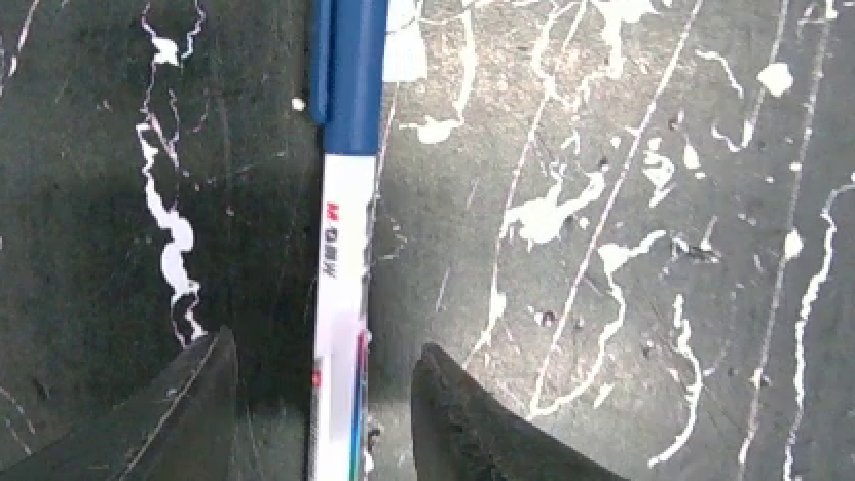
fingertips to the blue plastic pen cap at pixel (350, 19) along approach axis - 1.8 inches.
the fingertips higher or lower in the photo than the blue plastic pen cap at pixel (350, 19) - Lower.
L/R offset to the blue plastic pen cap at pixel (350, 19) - 0.2 inches right.
